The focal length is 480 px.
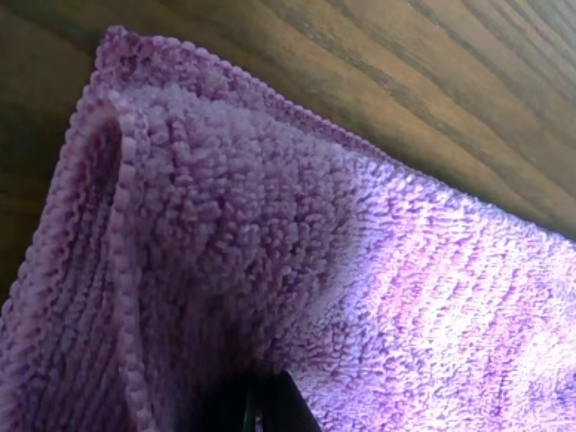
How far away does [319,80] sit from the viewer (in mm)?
111

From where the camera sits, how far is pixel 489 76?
0.16 meters

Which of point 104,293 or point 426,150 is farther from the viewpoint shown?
point 426,150

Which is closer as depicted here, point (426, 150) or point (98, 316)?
point (98, 316)

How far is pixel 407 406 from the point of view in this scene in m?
0.13

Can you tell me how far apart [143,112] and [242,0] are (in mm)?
35

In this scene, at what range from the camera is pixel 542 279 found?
0.538 ft

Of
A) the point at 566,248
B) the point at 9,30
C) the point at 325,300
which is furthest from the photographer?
the point at 566,248

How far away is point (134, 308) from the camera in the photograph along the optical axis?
0.07 m

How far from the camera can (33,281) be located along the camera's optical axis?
6.9 cm

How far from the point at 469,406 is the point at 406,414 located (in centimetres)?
3.1

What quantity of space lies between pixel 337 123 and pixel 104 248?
64mm

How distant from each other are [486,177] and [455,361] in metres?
0.06

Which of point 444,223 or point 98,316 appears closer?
point 98,316

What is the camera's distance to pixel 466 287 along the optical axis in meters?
0.14

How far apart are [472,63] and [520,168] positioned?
0.05m

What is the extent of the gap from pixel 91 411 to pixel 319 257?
52 mm

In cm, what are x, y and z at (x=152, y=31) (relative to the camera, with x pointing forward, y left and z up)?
(8.2, 2.4, 3.2)

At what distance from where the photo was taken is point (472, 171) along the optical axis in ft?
0.53

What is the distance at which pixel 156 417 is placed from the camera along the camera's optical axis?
79mm

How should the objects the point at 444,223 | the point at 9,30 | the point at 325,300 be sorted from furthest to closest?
the point at 444,223 → the point at 325,300 → the point at 9,30

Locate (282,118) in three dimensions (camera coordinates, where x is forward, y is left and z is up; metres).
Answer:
(0.102, 0.001, 0.021)

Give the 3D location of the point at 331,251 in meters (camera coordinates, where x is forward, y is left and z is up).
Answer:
(0.104, -0.009, -0.008)
